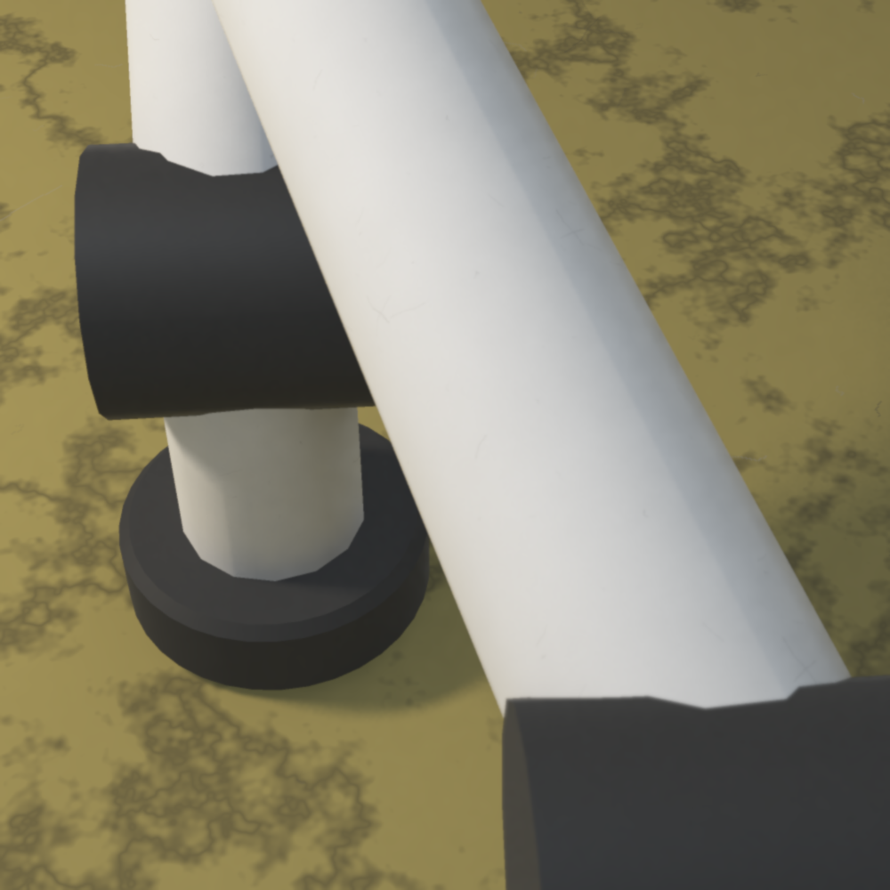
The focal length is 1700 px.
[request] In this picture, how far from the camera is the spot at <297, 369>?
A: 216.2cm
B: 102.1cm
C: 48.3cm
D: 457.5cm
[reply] C: 48.3cm
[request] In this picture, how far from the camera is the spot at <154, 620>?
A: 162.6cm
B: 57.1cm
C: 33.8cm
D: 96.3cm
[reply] B: 57.1cm
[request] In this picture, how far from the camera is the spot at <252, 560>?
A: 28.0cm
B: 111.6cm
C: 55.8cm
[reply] C: 55.8cm
